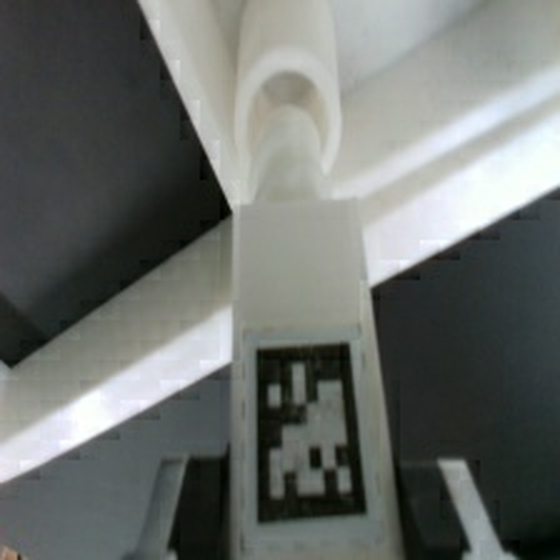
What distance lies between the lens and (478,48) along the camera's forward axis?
0.132 meters

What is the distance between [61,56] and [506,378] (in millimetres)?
252

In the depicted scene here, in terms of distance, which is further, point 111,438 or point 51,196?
point 111,438

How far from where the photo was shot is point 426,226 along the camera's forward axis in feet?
0.457

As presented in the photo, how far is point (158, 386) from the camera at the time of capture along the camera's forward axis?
18.6cm

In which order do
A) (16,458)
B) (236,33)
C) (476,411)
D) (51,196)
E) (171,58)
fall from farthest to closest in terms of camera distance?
(476,411) > (16,458) > (51,196) > (236,33) > (171,58)

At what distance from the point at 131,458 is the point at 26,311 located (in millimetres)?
106

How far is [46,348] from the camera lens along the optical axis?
0.221 metres

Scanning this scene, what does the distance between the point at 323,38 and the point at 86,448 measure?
25.1cm

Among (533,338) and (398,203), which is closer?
(398,203)

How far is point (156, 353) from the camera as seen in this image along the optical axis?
0.177 metres

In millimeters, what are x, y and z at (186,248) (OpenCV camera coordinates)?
(-47, -7, 188)

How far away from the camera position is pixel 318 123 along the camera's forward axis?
4.89 inches

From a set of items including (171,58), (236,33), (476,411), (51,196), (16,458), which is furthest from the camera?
(476,411)

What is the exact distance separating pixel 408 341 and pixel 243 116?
0.143 metres

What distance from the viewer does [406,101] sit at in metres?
0.139

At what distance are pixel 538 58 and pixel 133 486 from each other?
306mm

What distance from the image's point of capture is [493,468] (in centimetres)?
30.4

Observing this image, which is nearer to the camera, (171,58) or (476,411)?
(171,58)

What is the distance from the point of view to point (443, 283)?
20.0 cm

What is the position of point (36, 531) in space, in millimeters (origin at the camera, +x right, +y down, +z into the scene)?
(-225, 131, 359)

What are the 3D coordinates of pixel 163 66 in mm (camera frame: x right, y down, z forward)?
(-44, -43, 143)
